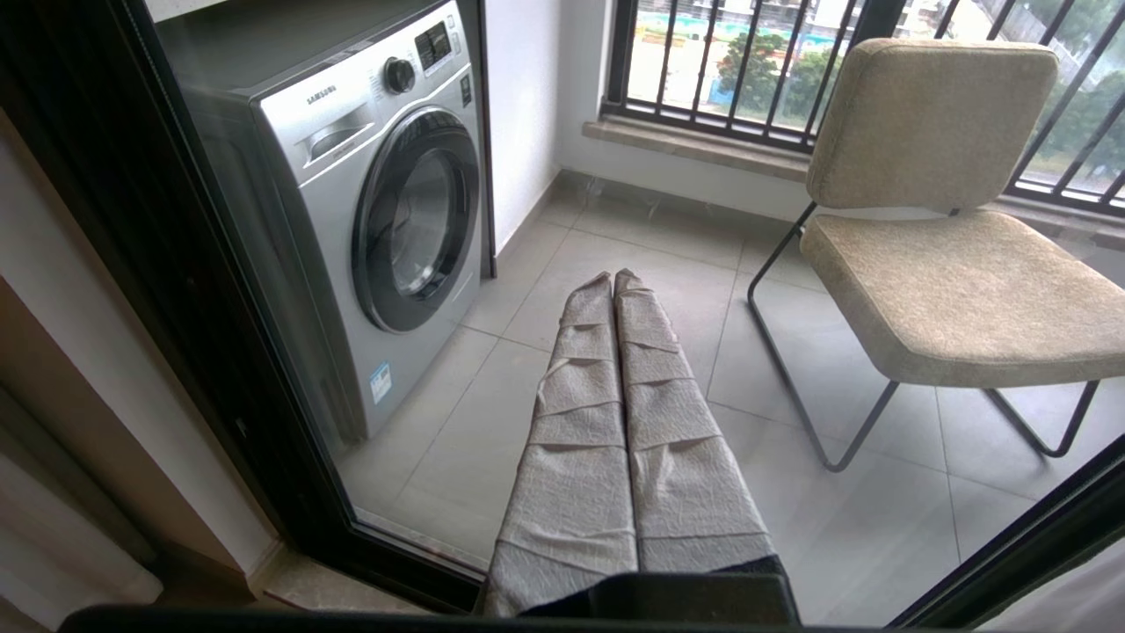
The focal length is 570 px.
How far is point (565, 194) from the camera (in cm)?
208.7
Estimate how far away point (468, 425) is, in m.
1.373
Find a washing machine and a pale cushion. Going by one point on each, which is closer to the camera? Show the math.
Washing machine: at (326, 84), depth ≈ 86.4 cm
Pale cushion: at (935, 106), depth ≈ 129.1 cm
Comparison: 86.4 < 129.1
Answer: washing machine
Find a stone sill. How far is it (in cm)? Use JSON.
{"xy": [697, 146], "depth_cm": 187.9}
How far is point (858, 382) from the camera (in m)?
1.500
